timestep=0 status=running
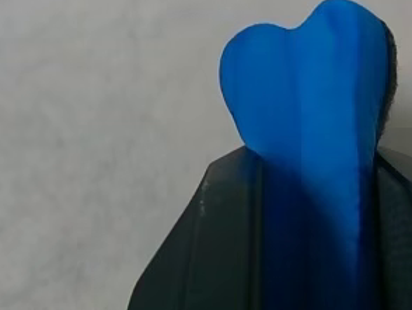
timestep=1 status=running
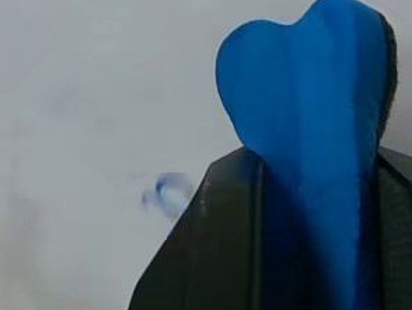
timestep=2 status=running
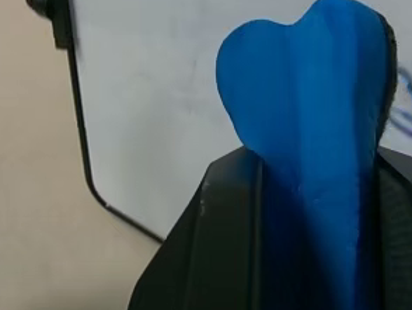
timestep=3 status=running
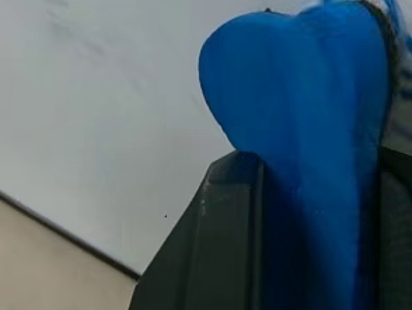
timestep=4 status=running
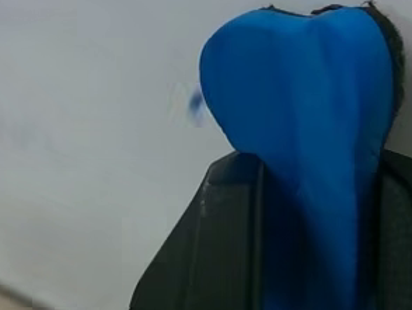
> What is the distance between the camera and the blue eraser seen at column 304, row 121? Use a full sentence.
The depth of the blue eraser seen at column 304, row 121 is 83 mm.
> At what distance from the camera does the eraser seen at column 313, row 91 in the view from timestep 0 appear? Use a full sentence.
The camera depth at the eraser seen at column 313, row 91 in the view from timestep 0 is 88 mm.
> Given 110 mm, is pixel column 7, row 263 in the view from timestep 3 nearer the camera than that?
No.
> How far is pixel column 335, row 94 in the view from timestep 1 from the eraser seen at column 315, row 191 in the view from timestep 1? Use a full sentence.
The actual distance between pixel column 335, row 94 in the view from timestep 1 and the eraser seen at column 315, row 191 in the view from timestep 1 is close to 15 mm.
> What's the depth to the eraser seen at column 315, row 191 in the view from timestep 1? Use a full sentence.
Relative to the camera, the eraser seen at column 315, row 191 in the view from timestep 1 sits at a depth of 84 mm.
